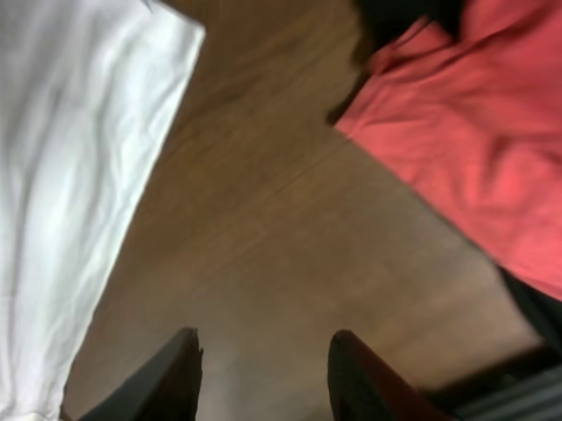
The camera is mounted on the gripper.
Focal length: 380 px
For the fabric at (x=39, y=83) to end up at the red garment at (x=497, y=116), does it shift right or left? right
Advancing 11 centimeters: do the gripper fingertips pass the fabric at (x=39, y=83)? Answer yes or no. No
